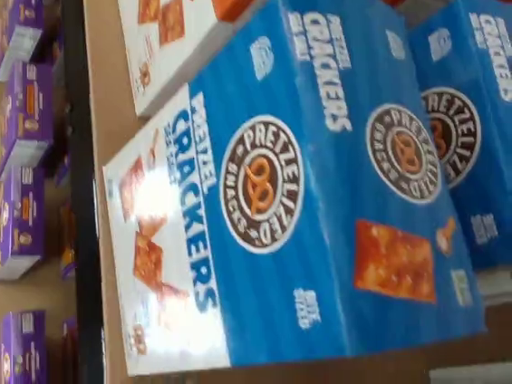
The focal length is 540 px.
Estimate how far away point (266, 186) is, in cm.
22.1
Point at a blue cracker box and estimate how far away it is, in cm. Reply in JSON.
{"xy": [287, 230], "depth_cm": 20.8}
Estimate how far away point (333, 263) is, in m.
0.19
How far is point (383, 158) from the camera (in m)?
0.21
